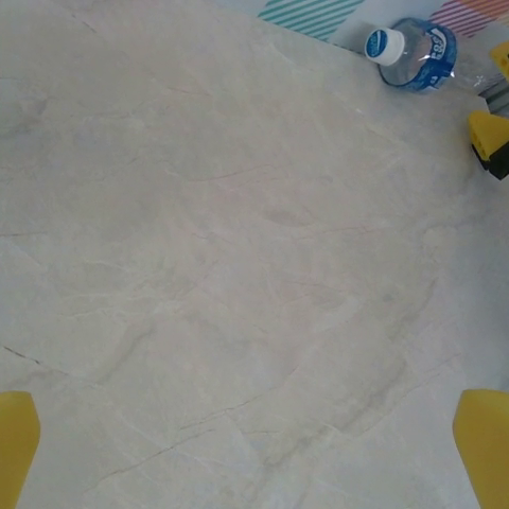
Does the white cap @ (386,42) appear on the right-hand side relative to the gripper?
yes
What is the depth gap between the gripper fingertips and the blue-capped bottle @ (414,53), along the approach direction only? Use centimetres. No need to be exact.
I'd say 38 centimetres.
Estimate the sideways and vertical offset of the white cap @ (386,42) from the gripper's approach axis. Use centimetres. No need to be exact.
It's 13 centimetres right and 8 centimetres up in the gripper's frame.
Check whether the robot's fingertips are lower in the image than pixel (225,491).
No.
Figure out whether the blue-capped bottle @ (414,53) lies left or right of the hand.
Right, I think.
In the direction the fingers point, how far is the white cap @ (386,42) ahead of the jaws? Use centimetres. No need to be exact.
About 37 centimetres, forward only.
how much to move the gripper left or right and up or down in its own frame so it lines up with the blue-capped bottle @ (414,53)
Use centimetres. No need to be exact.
Go 17 centimetres right and 7 centimetres up.
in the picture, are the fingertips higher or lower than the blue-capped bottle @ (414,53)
The fingertips are lower in the picture.
